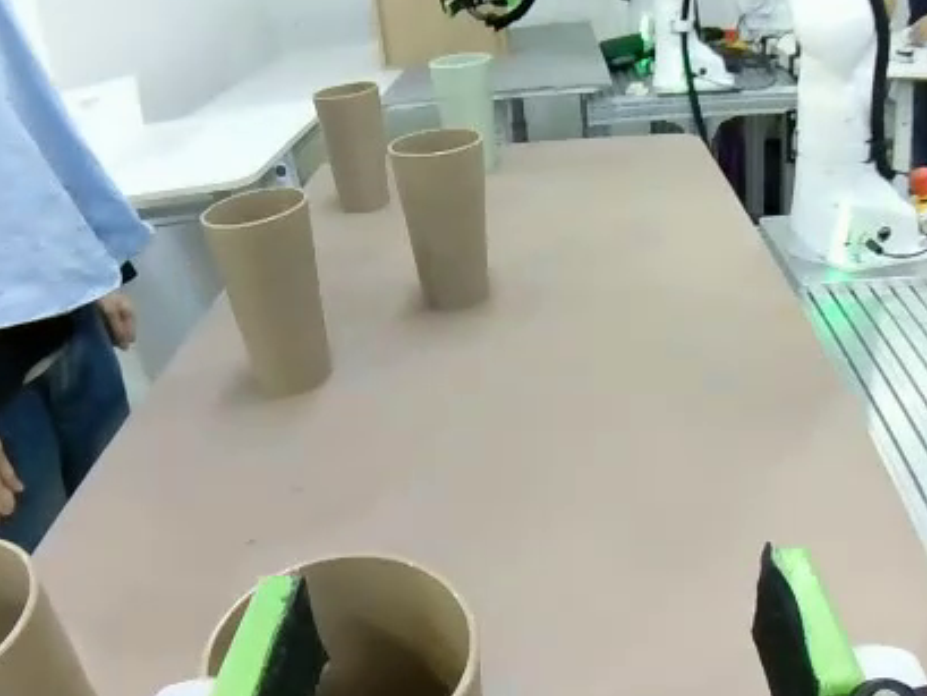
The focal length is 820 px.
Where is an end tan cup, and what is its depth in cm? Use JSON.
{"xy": [350, 107], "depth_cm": 99.7}
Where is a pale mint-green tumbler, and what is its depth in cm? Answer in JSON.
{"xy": [461, 73], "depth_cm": 110.5}
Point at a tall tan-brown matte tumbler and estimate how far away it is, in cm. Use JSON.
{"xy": [259, 230], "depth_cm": 60.9}
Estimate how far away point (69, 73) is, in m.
2.002
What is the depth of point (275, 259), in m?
0.626
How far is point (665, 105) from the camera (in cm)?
219.4
